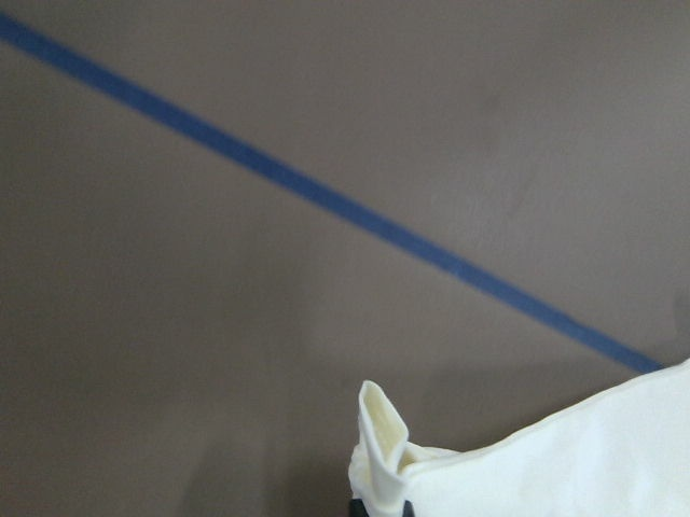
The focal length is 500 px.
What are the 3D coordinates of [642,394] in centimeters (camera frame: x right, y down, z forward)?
(15.5, 7.0, 26.2)

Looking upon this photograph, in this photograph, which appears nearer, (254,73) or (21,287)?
(21,287)

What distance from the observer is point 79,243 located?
207mm

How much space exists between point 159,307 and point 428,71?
7.61 inches

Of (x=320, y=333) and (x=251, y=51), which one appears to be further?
(x=251, y=51)

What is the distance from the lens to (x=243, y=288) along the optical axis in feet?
0.731

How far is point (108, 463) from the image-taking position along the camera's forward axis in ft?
0.625

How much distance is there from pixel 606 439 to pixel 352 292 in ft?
0.480

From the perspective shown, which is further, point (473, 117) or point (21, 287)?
point (473, 117)

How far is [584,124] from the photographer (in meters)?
0.314

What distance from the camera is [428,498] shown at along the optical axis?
0.193 meters

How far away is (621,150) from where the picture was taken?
0.320 m

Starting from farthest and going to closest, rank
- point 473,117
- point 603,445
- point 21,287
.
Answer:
1. point 473,117
2. point 603,445
3. point 21,287

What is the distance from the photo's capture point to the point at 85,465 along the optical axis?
18.8cm

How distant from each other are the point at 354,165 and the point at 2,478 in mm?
196

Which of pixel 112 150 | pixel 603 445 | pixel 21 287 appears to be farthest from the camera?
pixel 603 445

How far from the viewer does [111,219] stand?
0.698 feet

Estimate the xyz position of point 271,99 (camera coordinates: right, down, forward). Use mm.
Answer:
(-37, -80, 249)

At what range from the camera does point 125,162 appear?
0.724ft

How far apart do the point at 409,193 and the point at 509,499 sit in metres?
0.150

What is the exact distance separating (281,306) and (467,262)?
0.333 feet

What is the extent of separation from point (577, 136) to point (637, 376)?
146 millimetres

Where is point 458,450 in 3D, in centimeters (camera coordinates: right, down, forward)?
(5.3, 9.0, 23.7)
